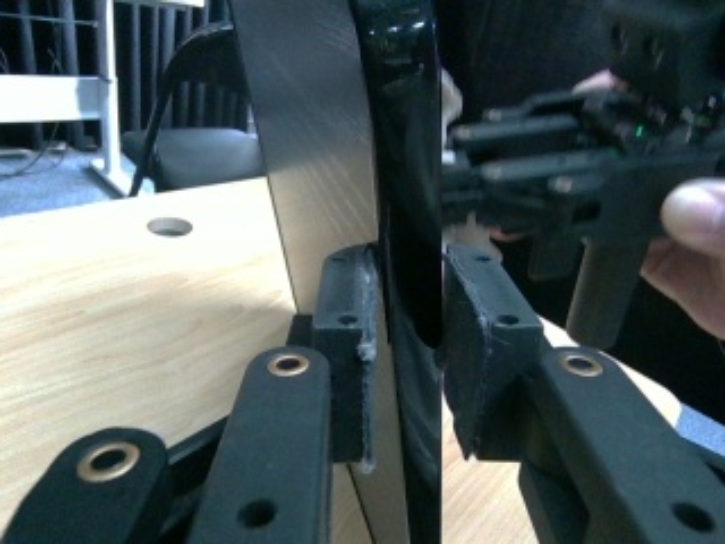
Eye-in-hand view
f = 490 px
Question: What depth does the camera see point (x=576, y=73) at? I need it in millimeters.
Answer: It's roughly 1186 millimeters from the lens.

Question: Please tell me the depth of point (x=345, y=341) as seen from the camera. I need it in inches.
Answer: It's 3.1 inches away.

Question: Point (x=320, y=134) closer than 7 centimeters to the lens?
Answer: No

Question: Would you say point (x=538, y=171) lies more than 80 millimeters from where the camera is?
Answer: Yes

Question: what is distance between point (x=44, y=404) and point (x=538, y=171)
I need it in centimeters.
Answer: approx 33.7 centimeters

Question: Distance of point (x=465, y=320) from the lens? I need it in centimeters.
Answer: 8.4 centimeters.

